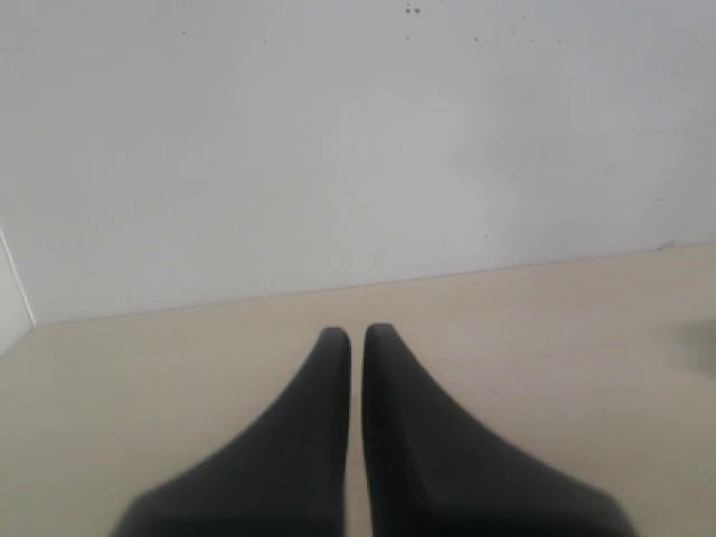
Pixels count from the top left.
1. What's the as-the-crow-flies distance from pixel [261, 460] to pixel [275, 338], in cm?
Approximately 55.8 cm.
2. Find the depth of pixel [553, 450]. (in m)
0.404 m or so.
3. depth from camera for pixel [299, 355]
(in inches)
Roughly 22.6 in from the viewpoint.
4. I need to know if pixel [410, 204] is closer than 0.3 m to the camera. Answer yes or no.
No
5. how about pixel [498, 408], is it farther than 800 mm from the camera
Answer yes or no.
No
